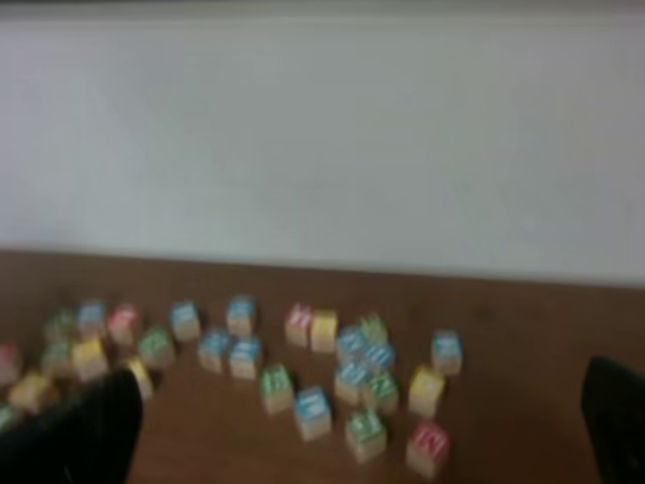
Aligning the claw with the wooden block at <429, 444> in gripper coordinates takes 0.071 m right and 0.272 m down.
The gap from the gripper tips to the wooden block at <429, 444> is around 0.357 m.
